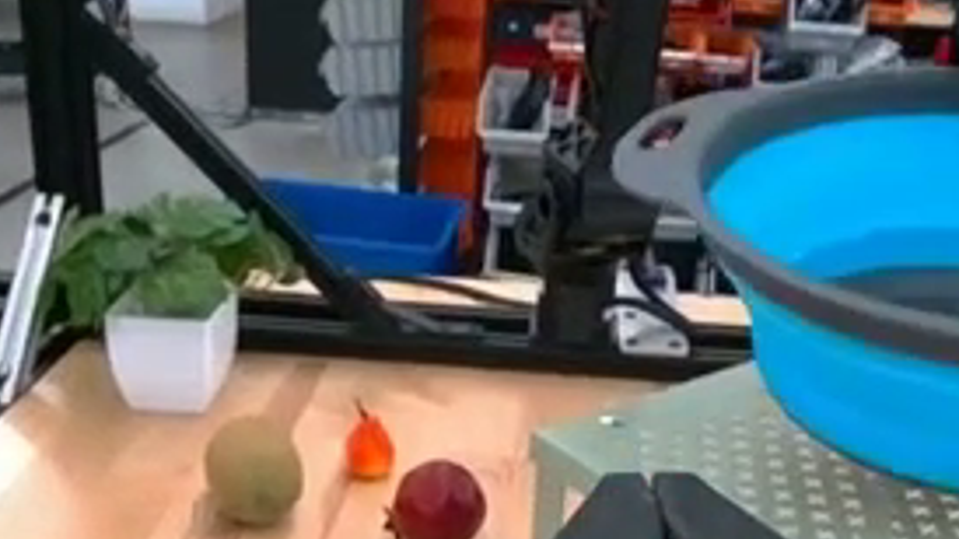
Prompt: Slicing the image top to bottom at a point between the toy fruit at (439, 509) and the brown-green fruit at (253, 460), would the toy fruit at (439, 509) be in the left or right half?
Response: Right

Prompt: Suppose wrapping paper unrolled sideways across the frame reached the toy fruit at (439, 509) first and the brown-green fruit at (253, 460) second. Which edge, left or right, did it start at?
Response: Right

